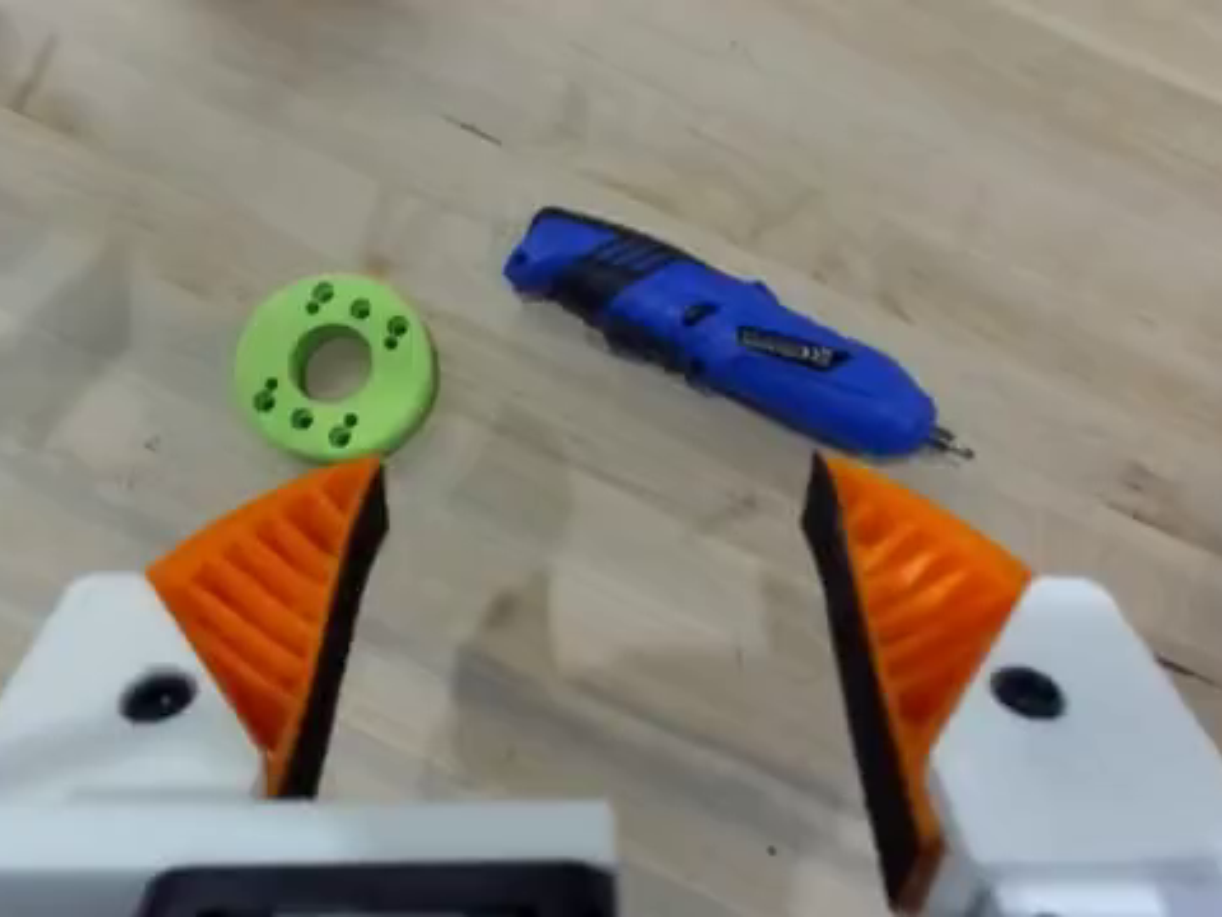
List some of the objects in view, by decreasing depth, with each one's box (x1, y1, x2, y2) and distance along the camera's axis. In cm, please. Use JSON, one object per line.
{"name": "green plastic ring", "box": [234, 275, 438, 464], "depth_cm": 41.3}
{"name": "blue electric screwdriver", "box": [504, 209, 973, 458], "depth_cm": 40.1}

